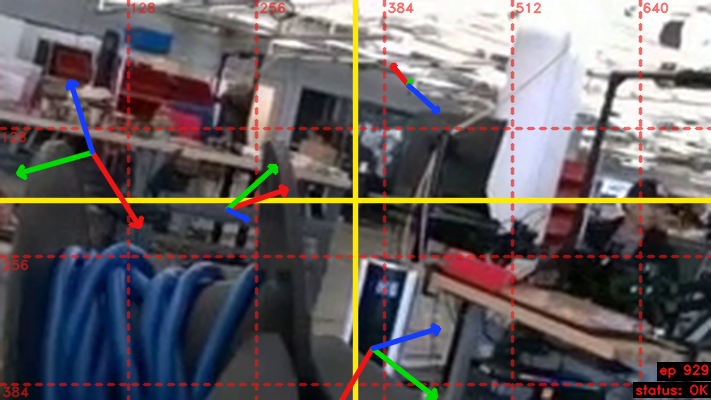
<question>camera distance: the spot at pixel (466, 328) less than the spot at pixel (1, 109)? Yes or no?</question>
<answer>Yes</answer>
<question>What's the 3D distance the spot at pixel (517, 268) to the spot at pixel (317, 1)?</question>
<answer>2.5 m</answer>
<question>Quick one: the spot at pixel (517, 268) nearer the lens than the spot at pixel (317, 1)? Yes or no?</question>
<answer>Yes</answer>
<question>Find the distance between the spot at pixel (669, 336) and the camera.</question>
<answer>3.4 m</answer>
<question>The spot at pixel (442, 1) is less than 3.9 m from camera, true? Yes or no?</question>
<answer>No</answer>
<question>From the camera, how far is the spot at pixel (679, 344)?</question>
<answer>3.3 m</answer>
